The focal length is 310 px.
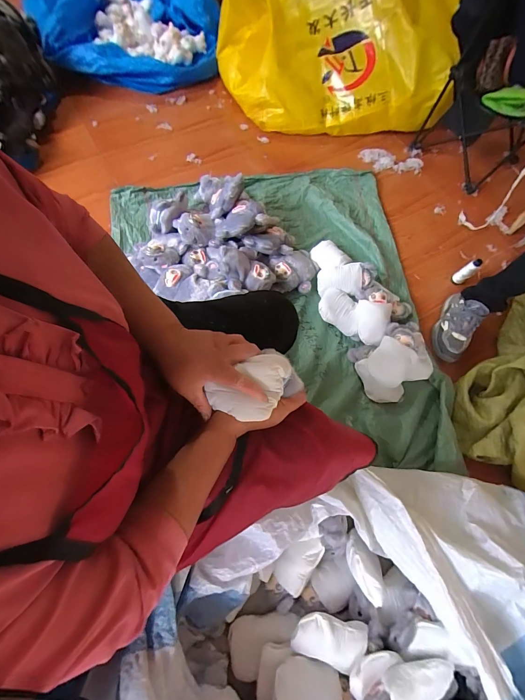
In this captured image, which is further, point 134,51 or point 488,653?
point 134,51

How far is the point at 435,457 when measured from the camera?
864 millimetres

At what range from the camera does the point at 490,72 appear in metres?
1.069

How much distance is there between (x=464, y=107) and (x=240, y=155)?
0.843m

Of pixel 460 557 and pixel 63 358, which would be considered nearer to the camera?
pixel 63 358

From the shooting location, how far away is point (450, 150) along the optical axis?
1275 mm

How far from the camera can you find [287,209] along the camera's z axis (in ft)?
3.787

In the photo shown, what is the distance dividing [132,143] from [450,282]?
129.6 centimetres

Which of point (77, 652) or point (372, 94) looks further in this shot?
point (372, 94)

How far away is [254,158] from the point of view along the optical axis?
123.9 cm

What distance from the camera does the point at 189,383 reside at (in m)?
0.394

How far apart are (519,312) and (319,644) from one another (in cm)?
108.1

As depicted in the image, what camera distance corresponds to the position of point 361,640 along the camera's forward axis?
63.2 cm

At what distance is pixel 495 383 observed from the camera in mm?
921

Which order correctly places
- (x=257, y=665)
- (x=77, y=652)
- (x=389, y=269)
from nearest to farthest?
(x=77, y=652)
(x=257, y=665)
(x=389, y=269)

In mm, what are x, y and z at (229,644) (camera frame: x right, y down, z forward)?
(-73, 637, 678)

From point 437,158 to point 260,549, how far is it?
5.085 feet

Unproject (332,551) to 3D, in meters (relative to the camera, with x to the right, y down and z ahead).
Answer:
(0.161, 0.474, 0.748)

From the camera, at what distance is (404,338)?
918 millimetres

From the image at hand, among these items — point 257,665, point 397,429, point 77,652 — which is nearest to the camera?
point 77,652

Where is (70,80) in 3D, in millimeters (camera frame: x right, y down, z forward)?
(-738, -1033, 1143)

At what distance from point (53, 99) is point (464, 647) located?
1.977 m

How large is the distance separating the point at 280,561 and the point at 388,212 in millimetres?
1207
